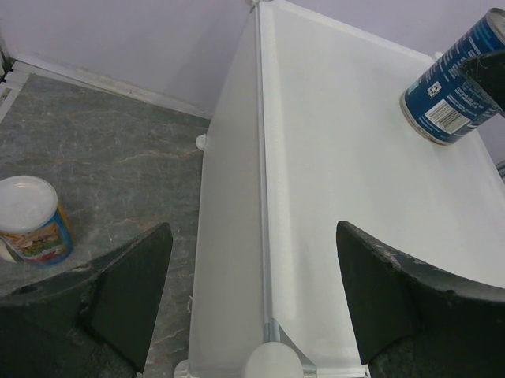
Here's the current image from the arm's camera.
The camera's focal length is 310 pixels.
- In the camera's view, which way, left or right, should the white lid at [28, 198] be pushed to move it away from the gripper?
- left
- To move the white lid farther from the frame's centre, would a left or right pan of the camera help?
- right
